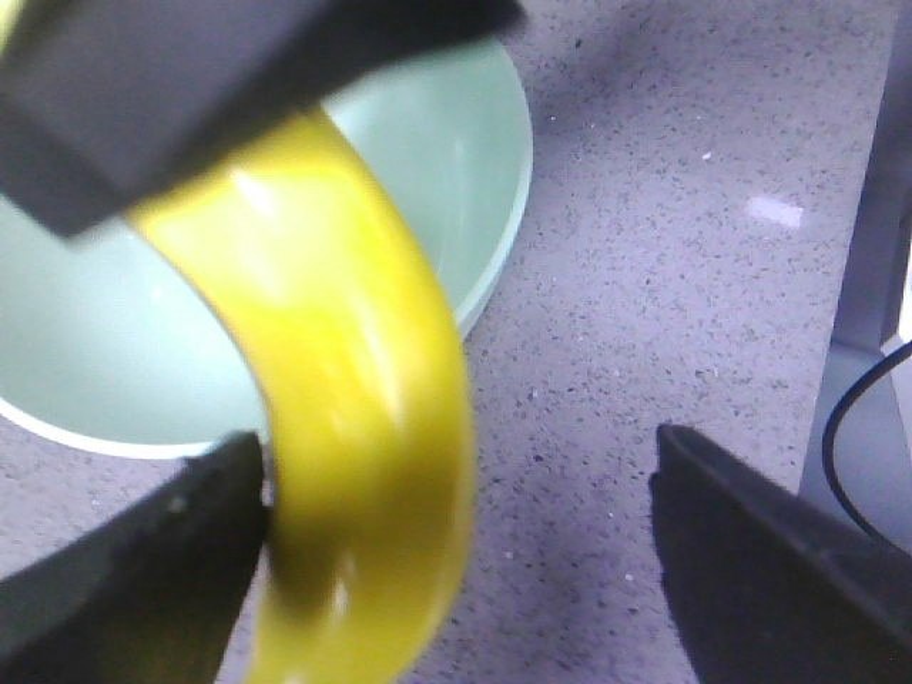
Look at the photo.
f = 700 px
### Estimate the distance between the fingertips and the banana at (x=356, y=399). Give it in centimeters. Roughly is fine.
Roughly 3 centimeters.

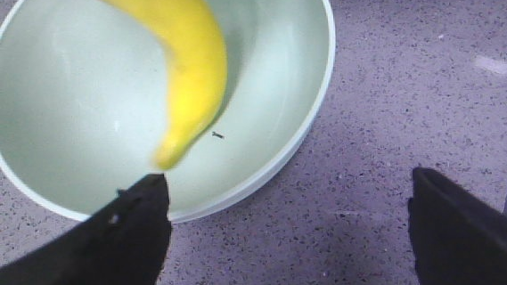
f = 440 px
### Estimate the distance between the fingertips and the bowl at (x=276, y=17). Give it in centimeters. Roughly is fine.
Roughly 21 centimeters.

